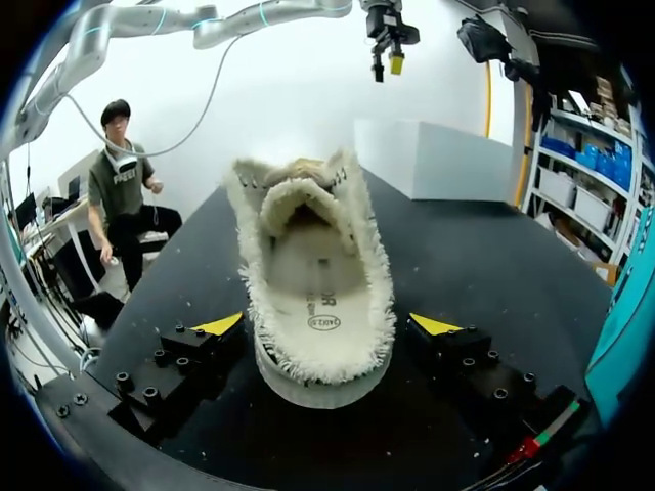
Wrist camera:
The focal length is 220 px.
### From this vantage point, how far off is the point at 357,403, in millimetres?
Roughly 91 millimetres

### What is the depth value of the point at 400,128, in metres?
Roughly 0.353 metres

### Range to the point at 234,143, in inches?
Roughly 51.3 inches

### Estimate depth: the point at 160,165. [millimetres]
Roughly 1227 millimetres

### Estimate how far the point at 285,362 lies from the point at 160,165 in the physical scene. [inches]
Roughly 72.9 inches

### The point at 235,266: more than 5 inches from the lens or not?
Yes

